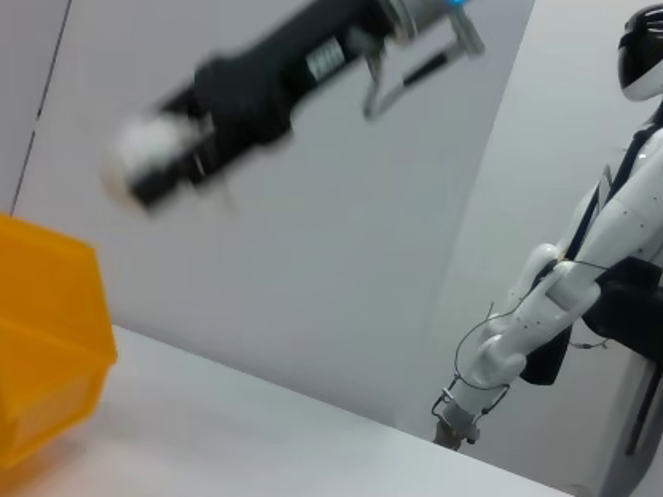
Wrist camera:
### How far does point (236, 34) lie from the point of view of this shot? Reply in plain English.
The depth of point (236, 34) is 0.881 m.

### Find which of point (595, 290) and point (8, 94) lies farther from the camera. Reply in plain English.
In this photo, of point (595, 290) and point (8, 94), the more distant one is point (595, 290).

### Who is nearer to the camera, point (579, 110) or point (104, 40)? Reply in plain English.
Comparing how far point (579, 110) and point (104, 40) are from the camera, the nearer is point (104, 40).

### How far away does point (153, 59) sit from the point where this was shot? Reply in plain English.
Seen from the camera, point (153, 59) lies at a depth of 0.895 m.

### what is distance of point (408, 254) to the camera
Reply in plain English.
Relative to the camera, point (408, 254) sits at a depth of 0.877 m.

### How long would a straight line from point (8, 94) to point (595, 290) be? Reply in plain English.
The distance from point (8, 94) to point (595, 290) is 1.461 m.

